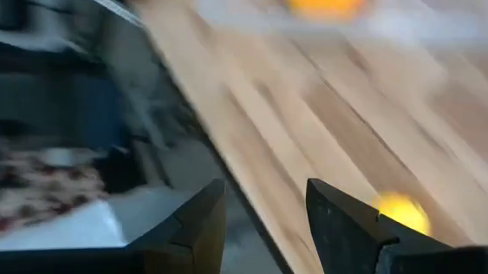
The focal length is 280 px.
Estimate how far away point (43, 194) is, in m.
1.84
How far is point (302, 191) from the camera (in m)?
0.39
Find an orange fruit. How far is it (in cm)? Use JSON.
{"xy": [318, 3], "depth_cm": 29.4}
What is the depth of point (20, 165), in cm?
179.6
